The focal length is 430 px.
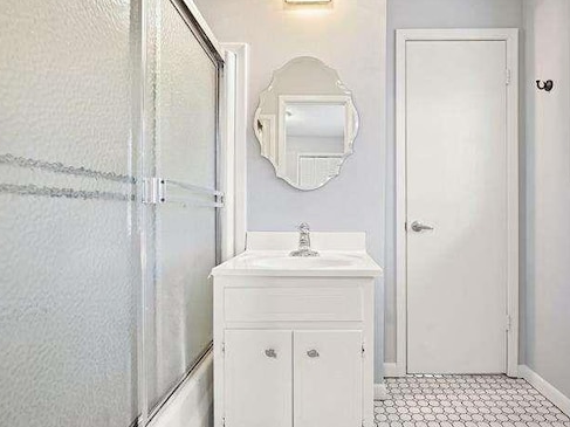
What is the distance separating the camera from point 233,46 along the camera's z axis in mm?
2217

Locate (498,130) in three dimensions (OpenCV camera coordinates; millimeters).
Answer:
(1302, -508, 2508)

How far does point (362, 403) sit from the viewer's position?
1.54 m

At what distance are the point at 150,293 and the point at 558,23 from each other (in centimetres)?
230

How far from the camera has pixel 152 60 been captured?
4.36 ft

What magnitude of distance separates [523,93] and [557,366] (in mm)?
1568

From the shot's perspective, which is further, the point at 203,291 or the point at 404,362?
the point at 404,362

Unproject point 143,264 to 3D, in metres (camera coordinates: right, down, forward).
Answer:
(-0.40, 0.15, 1.26)

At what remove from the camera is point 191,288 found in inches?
68.5

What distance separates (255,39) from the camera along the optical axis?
2.24 meters

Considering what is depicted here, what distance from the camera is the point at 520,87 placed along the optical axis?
97.6 inches

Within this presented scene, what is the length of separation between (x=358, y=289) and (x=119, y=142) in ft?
3.09

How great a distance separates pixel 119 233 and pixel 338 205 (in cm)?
129

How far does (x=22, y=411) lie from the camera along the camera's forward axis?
2.58 feet

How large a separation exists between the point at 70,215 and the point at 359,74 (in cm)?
169

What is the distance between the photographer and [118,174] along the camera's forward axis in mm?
1121

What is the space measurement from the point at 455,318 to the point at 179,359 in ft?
5.68

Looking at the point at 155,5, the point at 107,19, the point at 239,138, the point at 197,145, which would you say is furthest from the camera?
the point at 239,138

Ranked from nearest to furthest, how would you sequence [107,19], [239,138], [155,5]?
1. [107,19]
2. [155,5]
3. [239,138]

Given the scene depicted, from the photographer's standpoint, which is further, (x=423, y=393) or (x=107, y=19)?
(x=423, y=393)

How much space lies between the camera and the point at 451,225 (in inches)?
99.8

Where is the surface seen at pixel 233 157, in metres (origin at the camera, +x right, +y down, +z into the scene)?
(-0.26, -0.29, 2.23)

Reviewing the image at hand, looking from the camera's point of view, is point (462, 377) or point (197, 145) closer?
point (197, 145)
